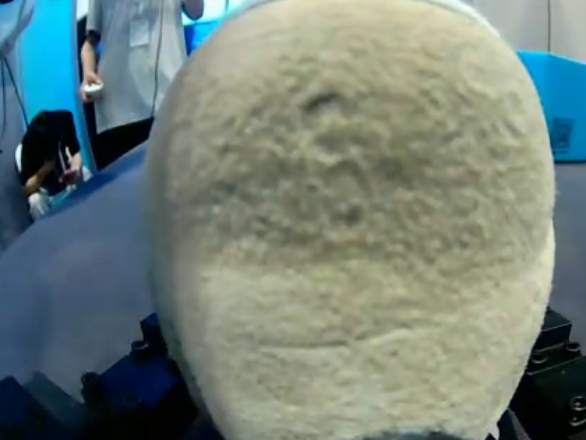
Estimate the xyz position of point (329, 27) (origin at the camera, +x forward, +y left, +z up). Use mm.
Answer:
(39, -4, 30)

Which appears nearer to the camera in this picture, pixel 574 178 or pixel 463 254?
pixel 463 254

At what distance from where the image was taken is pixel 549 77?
21.2 cm

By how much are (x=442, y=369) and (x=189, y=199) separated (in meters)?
0.054

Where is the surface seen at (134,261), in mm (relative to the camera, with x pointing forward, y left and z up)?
(199, 121, -34)

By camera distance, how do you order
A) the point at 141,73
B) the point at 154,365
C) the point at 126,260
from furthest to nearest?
the point at 141,73, the point at 126,260, the point at 154,365

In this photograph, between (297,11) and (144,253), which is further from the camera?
(144,253)

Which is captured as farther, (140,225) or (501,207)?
(140,225)

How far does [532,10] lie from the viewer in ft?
3.523

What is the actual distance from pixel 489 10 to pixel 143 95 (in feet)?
6.139

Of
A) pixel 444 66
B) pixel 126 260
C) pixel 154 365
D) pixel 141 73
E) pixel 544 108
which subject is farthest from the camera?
pixel 141 73

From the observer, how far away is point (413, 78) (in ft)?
0.124

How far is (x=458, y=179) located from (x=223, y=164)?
38mm

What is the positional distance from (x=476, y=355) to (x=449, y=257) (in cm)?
2.1

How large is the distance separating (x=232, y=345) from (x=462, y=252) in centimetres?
4.3

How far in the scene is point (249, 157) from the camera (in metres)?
0.045

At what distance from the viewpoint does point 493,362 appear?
0.143 ft

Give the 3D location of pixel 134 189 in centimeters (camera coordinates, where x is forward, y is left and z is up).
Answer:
(32.2, 19.6, 3.1)

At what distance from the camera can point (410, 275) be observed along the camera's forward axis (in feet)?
0.144

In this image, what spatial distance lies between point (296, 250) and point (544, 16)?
94.87 inches

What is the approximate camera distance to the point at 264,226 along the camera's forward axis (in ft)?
0.153

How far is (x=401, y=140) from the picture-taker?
40 millimetres

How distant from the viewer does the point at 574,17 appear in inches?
36.39
